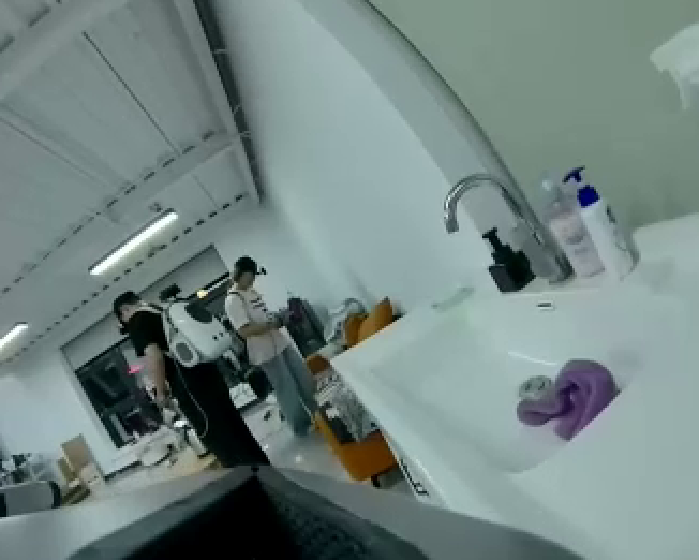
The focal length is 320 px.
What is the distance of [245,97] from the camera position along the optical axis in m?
2.27

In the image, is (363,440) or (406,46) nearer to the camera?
(406,46)

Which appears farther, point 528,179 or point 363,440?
point 363,440

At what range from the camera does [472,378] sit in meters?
0.73

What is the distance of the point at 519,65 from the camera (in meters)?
0.68

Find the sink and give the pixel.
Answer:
[672,410]

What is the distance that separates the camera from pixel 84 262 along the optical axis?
3.10 metres

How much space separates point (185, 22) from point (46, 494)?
2.27 m

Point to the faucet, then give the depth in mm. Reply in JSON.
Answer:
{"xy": [541, 247], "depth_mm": 583}

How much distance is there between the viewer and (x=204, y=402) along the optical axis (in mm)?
1643

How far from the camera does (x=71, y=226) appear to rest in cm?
253.9

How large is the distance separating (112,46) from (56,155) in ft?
3.24

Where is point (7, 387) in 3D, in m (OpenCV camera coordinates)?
(-4.902, 1.532, 2.905)

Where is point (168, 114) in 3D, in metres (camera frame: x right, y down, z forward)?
(-1.432, -1.433, 2.295)

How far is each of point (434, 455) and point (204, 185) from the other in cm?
399.0

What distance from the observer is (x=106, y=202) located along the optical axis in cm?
266.3

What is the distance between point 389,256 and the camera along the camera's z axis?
1643 mm

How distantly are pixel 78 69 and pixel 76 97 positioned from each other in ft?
0.74

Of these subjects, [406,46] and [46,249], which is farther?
[46,249]
